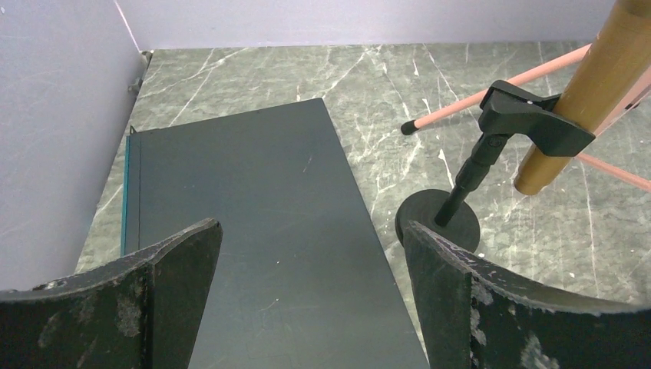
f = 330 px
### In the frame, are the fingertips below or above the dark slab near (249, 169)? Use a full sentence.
In the frame, the fingertips are below the dark slab near (249, 169).

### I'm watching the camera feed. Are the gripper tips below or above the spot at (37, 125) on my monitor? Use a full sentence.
The gripper tips appear below the spot at (37, 125) in the shot.

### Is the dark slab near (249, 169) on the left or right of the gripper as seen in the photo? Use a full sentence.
To center on the dark slab near (249, 169), the arm must translate left.

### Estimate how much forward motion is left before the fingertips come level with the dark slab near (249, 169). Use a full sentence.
Only counting the approach direction, the dark slab near (249, 169) is forward of the fingertip plane by 213 millimetres.

